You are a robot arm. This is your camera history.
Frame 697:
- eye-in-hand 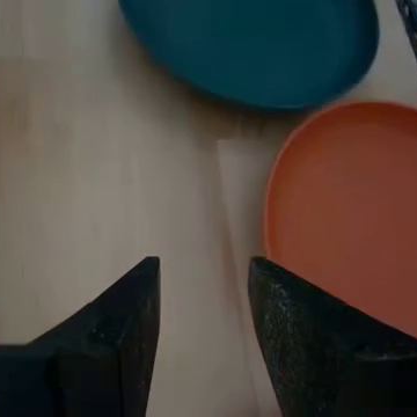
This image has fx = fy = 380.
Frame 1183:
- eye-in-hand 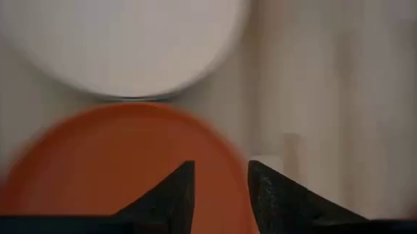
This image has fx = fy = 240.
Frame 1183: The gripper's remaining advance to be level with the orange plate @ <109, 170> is 88 mm.
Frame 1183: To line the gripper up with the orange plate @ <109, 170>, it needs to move 95 mm left.
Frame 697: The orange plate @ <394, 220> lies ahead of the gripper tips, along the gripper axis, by 149 mm.
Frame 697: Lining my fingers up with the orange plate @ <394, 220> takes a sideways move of 143 mm right.
